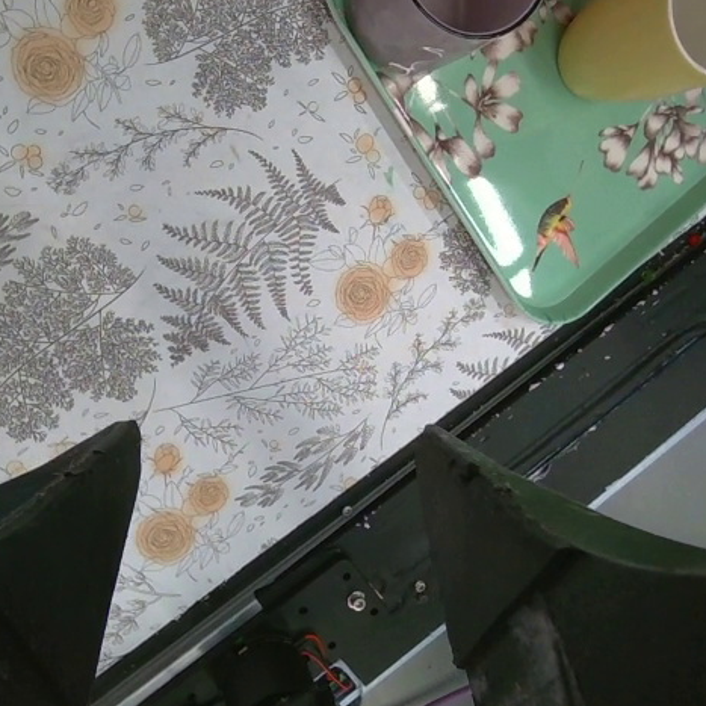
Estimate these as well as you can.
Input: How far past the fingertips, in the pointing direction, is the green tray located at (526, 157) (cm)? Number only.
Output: 29.5
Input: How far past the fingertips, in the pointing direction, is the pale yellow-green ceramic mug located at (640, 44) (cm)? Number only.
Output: 27.4
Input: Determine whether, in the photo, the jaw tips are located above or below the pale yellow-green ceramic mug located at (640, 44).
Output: below
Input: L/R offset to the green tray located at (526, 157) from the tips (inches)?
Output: right: 6.8
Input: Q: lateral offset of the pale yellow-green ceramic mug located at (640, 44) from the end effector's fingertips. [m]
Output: right: 0.206
